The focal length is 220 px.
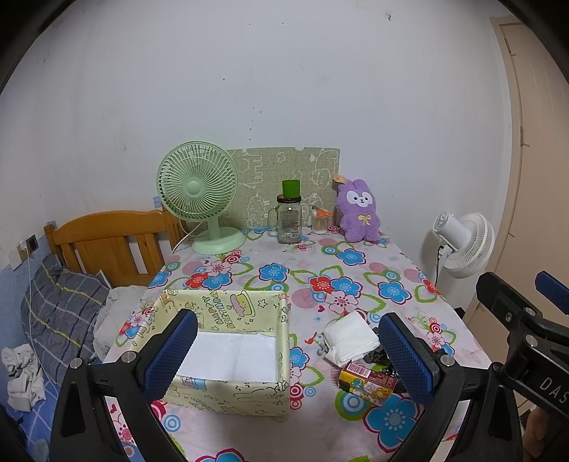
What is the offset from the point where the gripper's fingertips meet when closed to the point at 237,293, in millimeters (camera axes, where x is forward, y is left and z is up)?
(178, 71, -31)

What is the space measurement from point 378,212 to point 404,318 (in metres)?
0.521

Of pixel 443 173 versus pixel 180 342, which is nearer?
pixel 180 342

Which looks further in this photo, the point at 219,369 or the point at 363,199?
the point at 363,199

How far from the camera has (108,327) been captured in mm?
422

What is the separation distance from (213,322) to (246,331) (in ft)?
0.184

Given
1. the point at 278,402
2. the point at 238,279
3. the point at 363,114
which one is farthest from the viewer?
the point at 363,114

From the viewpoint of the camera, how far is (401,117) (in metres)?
0.618

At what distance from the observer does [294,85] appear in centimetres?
56.5

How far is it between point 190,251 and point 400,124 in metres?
0.856

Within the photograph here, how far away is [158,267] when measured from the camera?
0.797m

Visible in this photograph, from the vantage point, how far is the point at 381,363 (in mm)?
287

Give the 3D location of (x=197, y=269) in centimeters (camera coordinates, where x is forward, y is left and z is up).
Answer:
(54.6, 23.6, -5.5)

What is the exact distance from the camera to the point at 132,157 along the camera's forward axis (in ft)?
2.015

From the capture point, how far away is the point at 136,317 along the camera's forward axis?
0.370 meters

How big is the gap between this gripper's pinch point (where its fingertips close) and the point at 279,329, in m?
0.144

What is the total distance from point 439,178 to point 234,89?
862mm

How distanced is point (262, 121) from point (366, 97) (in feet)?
1.220

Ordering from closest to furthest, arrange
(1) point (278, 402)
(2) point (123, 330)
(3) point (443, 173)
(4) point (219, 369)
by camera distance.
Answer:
(1) point (278, 402), (4) point (219, 369), (2) point (123, 330), (3) point (443, 173)

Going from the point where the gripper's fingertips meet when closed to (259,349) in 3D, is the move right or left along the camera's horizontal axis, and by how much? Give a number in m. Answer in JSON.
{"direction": "left", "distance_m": 0.043}

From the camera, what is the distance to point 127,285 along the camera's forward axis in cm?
81.3

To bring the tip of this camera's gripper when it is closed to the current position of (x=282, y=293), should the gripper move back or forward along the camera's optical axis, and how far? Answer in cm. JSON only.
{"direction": "forward", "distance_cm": 17.8}

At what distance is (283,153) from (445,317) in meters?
0.657

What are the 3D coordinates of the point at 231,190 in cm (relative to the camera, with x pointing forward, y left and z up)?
(52.8, 13.9, 14.7)

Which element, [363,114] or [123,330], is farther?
[363,114]

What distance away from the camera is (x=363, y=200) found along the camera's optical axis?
665 mm

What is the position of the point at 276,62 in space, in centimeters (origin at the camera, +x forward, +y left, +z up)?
(51.9, 3.1, 60.8)
